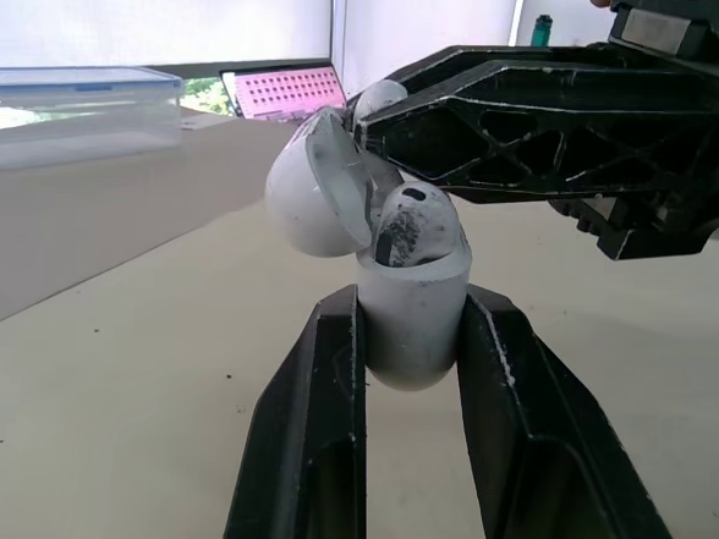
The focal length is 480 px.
Input: How far does the camera sit from the earbud case seen at [407, 331] in centimeters?
Output: roughly 8.0 centimetres
Input: How far does pixel [184, 265] lie from the point of view of this shot in centimeters?
Output: roughly 28.1 centimetres
Input: How far apart, point to point, are the lid seen at [306, 196] and pixel [433, 98] in centimeters?
Output: roughly 3.3 centimetres
